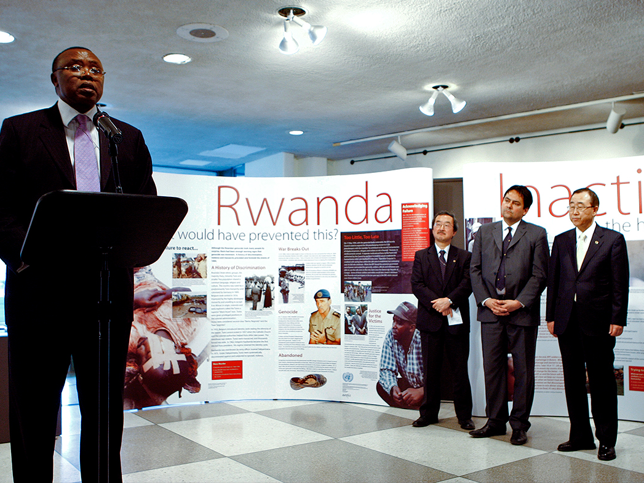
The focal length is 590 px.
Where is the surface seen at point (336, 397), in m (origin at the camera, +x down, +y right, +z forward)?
(1.41, 0.13, 5.34)

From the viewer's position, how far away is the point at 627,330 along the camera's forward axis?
468cm

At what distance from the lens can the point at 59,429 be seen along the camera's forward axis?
4152 mm

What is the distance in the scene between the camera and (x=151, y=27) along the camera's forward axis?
454 cm

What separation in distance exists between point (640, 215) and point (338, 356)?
2.77 meters

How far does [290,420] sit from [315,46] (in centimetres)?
306

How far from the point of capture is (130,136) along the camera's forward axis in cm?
196

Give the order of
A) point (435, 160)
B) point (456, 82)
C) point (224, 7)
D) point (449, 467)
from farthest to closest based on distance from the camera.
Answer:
point (435, 160) → point (456, 82) → point (224, 7) → point (449, 467)

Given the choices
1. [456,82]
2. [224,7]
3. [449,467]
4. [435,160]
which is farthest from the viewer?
[435,160]

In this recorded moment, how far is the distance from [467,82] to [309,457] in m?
4.07

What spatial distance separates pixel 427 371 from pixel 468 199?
148cm

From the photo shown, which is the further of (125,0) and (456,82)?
(456,82)

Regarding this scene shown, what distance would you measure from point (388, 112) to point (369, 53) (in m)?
2.05

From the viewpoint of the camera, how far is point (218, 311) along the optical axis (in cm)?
531

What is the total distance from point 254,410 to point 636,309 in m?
3.21

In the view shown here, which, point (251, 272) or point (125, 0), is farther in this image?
point (251, 272)

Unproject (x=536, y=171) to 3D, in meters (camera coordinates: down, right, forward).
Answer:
(-0.58, 1.79, 4.90)

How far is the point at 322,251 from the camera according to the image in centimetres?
538

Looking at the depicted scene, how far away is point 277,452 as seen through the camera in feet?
12.4

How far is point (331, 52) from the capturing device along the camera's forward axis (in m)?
5.12

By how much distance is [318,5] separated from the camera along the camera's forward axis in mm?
4192

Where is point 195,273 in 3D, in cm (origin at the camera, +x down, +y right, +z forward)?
(28, -112, 526)
